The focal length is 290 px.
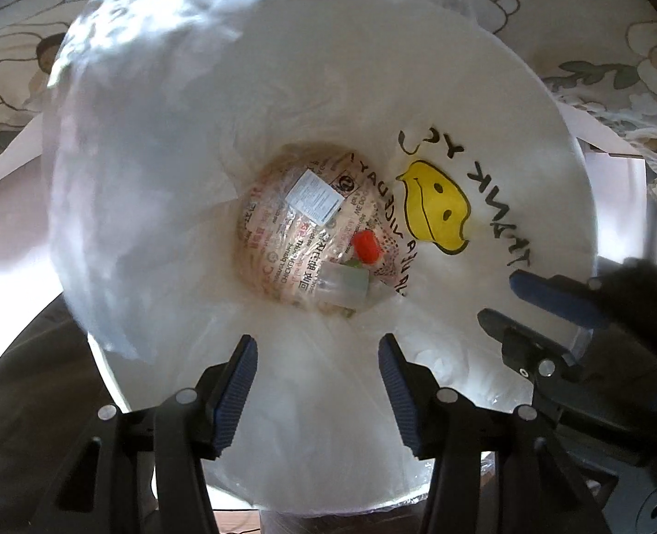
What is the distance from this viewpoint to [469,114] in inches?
5.05

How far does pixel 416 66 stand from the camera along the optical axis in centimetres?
10.3

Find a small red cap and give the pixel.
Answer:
[366, 247]

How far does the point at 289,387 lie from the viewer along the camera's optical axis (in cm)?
21.3

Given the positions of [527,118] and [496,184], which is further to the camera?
[496,184]

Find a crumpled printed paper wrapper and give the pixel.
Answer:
(290, 224)

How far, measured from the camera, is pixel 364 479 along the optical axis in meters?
0.14

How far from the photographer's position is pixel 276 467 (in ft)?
0.45

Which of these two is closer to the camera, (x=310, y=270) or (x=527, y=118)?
(x=527, y=118)

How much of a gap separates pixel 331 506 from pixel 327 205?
0.26m

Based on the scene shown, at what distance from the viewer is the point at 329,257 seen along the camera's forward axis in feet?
1.21

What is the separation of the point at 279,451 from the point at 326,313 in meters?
0.21

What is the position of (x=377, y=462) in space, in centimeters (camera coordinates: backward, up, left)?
(-15.1, -12.8, -3.3)

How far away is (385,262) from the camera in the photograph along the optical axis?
1.106 feet

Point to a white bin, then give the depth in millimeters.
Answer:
(549,159), 108 millimeters

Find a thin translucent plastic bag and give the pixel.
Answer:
(169, 159)

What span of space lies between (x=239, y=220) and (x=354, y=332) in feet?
0.62

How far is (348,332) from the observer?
0.31 m

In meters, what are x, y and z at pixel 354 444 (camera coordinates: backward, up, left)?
(-0.167, -0.122, -0.019)

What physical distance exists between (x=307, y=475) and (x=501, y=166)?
0.23 meters

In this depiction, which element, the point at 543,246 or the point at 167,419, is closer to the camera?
the point at 167,419
